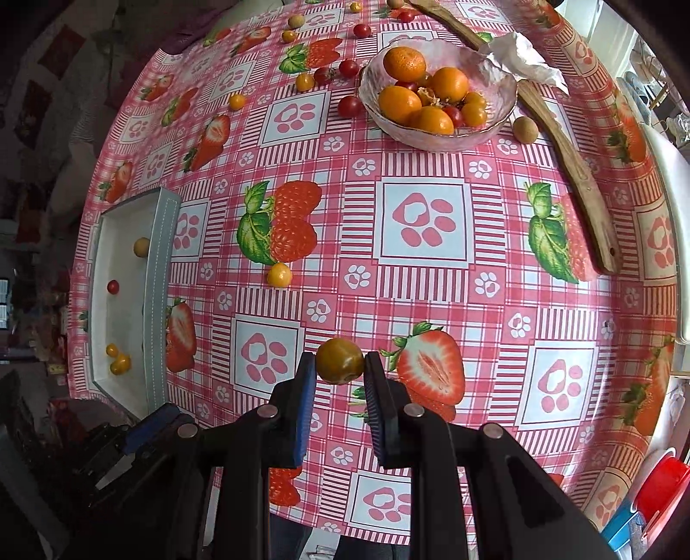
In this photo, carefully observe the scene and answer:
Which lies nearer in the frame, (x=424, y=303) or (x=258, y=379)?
(x=424, y=303)

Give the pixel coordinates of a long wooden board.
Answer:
[573,167]

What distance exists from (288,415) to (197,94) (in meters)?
0.482

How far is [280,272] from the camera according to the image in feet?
0.678

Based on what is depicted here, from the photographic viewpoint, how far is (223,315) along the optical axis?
23.8 centimetres

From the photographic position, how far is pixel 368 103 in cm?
16.3

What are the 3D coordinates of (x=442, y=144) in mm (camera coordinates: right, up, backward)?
(72, 104, -153)

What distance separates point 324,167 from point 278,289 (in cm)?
11.5

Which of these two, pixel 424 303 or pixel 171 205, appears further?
pixel 171 205

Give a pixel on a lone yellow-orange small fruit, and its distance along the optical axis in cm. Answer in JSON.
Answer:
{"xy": [280, 275], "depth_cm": 20.6}

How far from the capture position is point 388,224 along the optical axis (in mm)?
197

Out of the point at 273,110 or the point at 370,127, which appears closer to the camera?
the point at 370,127

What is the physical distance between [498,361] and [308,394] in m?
0.150

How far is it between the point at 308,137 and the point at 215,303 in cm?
18.6

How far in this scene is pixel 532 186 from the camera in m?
0.161

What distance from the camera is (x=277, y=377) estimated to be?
21.7 cm

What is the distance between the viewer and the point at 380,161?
0.201 m

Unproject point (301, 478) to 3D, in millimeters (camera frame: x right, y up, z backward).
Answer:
(-35, -173, -204)

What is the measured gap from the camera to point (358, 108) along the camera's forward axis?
0.651ft

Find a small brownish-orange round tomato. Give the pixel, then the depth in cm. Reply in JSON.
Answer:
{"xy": [340, 361], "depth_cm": 11.0}
